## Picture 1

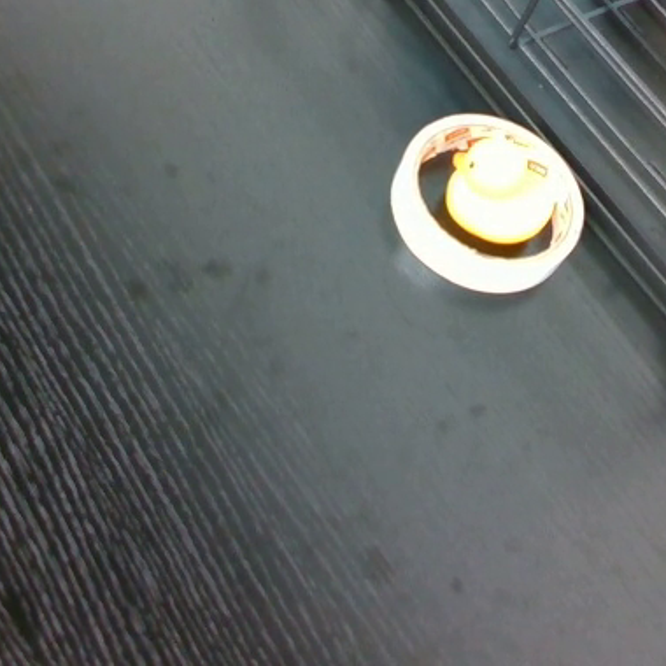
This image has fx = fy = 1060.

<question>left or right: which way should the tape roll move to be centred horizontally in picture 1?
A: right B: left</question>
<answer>B</answer>
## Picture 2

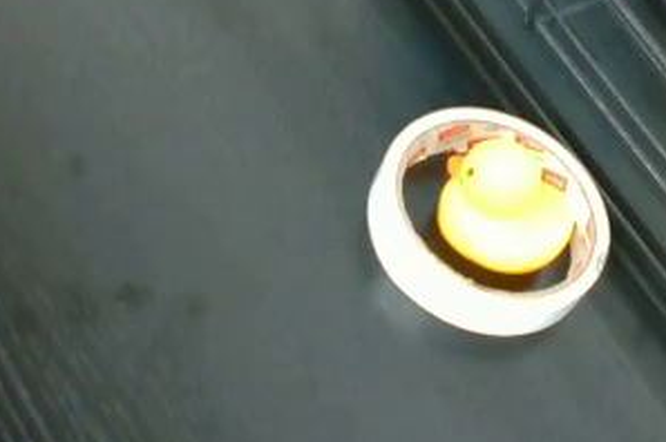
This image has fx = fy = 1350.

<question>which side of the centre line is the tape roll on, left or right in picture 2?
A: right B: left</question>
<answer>A</answer>
